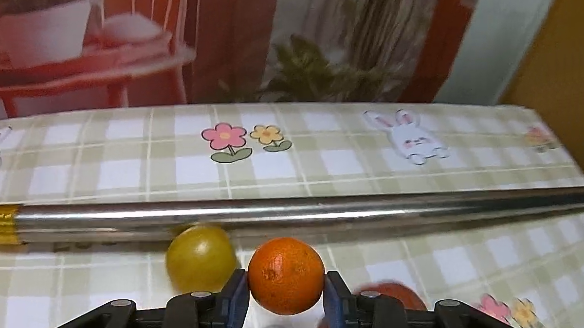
(1) Is it the round yellow-green fruit at (200,257) or the small orange mandarin at (284,270) that's farther from the camera? Tell me briefly.
Solution: Farther: the round yellow-green fruit
(2) Is the small orange mandarin at (284,270)'s width bigger than 2 cm? (yes/no)
Solution: yes
